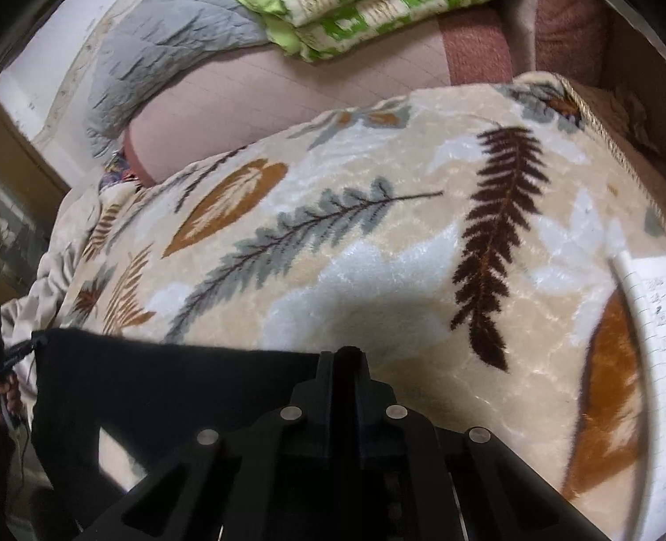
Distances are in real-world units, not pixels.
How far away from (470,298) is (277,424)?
4.22 inches

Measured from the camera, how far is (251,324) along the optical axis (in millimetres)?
168

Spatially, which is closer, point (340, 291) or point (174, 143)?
point (340, 291)

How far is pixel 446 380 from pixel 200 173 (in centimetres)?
42.1

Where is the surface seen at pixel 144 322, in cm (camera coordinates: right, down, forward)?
(-18.9, 4.8, 22.1)

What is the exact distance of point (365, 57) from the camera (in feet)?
0.870

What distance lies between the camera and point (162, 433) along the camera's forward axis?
5.33 inches

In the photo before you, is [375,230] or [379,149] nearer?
[375,230]

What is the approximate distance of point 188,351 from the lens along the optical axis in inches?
7.02

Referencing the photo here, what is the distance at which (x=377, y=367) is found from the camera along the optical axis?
12.5 centimetres

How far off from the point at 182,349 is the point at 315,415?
0.157 meters

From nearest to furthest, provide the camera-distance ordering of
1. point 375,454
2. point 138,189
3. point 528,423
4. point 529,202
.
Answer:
point 375,454 → point 528,423 → point 529,202 → point 138,189

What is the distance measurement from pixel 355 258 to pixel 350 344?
0.174 feet

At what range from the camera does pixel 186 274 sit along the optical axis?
0.233m

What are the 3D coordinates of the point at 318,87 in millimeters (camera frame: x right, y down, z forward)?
(-22, -251, 310)

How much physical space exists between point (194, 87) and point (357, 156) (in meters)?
0.349

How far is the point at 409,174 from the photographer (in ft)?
0.621

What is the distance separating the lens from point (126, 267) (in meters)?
0.309

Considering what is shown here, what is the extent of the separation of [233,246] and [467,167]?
0.650 ft

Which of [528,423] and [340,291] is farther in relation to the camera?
[340,291]

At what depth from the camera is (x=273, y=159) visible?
29.0cm

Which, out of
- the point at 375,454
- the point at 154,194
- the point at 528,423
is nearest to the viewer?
the point at 375,454

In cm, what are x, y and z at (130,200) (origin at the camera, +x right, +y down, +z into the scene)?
(-48.7, -17.9, 50.6)
